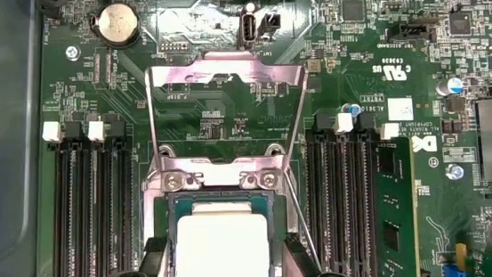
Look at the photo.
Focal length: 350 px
How far into the scene is the cpu cover at x=225, y=67, counting from the camera (millimetres)? 181 mm
Estimate the coin battery at x=117, y=23's real width, not how big it looks in the image. Report lengths in millimetres. 22 mm
For the log: distance between the coin battery at x=117, y=23 and the cpu cover at x=225, y=67 (millimetres)? 58 mm
